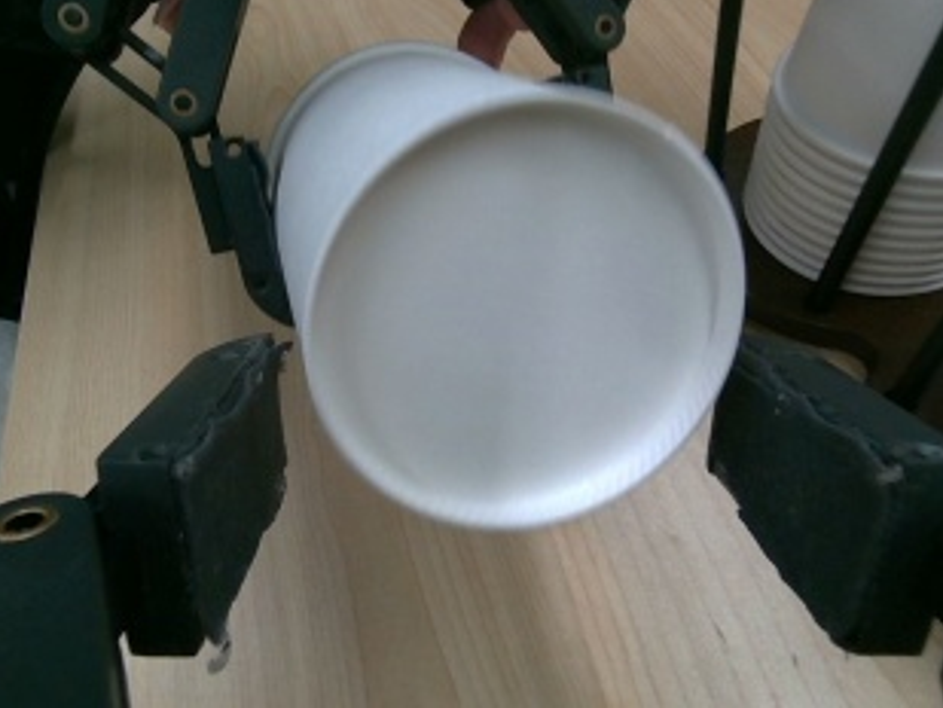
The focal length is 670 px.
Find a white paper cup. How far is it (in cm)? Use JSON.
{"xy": [511, 251], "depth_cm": 8.2}
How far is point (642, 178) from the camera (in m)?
0.08
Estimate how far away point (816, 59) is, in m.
0.17
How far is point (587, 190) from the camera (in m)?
0.08
